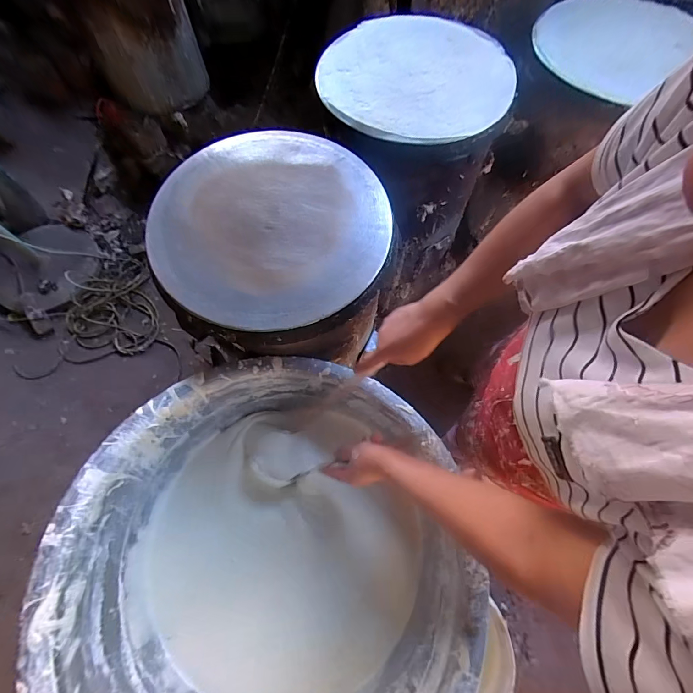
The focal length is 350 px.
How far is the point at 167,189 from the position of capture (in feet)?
1.79

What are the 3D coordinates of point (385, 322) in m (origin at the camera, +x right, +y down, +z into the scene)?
(0.052, -0.031, 0.467)

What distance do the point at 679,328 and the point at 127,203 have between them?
5.999 feet

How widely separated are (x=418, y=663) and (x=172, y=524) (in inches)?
16.68

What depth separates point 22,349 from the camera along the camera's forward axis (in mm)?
1281

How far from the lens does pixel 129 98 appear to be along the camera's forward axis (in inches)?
47.01

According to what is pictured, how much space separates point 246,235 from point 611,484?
50.2cm

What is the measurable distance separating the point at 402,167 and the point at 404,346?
378mm

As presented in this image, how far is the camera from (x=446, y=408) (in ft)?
4.22

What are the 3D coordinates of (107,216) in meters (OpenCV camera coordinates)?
(-1.004, -0.546, 1.472)

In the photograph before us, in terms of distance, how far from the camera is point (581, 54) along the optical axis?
0.70m

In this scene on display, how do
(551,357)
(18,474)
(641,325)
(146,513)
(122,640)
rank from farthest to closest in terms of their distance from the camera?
(18,474), (146,513), (122,640), (551,357), (641,325)

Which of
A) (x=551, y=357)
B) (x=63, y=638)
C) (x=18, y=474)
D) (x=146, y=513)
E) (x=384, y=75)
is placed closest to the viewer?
(x=551, y=357)

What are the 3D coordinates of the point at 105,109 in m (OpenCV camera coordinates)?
(-0.832, -0.818, 1.208)

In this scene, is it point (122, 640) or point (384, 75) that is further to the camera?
point (384, 75)

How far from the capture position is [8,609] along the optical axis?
1018mm

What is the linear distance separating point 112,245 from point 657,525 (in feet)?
5.72

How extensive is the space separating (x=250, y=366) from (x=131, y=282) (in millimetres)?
1111

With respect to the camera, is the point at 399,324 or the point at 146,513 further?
the point at 146,513

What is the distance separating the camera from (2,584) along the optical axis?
3.352ft

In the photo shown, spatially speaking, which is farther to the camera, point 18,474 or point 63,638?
point 18,474

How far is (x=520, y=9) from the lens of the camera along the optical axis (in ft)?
2.65

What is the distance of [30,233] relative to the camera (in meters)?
1.29
